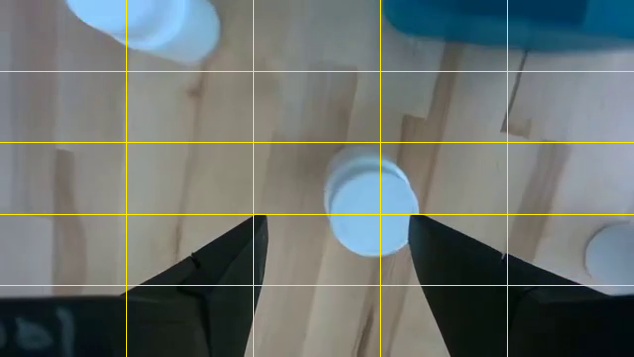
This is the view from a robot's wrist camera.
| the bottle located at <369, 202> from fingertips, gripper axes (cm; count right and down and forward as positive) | 1.0, -0.2, 1.9 |
